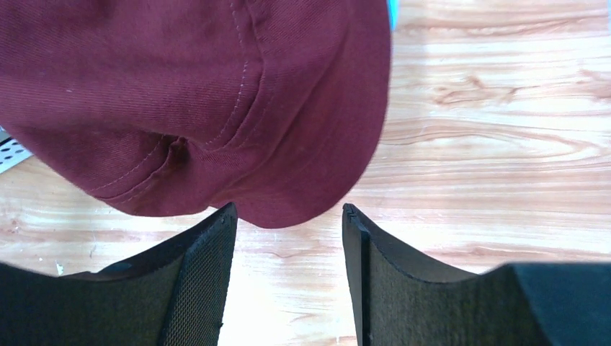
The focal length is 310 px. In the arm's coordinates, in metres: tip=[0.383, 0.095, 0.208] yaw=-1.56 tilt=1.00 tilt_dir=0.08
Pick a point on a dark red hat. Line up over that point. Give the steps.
Dark red hat: pixel (194, 104)
Where the gripper would land: (315, 212)
Error right in the picture ≈ -0.028 m
Error up in the picture ≈ 0.037 m
Picture right, in the arm's axes = (cos(yaw), sin(yaw)) = (cos(-1.56), sin(-1.56)) = (0.011, -1.000)
Picture up, in the arm's axes = (-sin(yaw), cos(yaw)) = (1.000, 0.011)
Move = error right · picture right + error up · picture up = -0.028 · (0.011, -1.000) + 0.037 · (1.000, 0.011) = (0.037, 0.028) m
Target = tip + move = (0.383, 0.095) + (0.037, 0.028) = (0.420, 0.123) m
Length of the move = √(0.037² + 0.028²) = 0.046 m
Already lined up (within 0.02 m)? 0.046 ≥ 0.02, so no
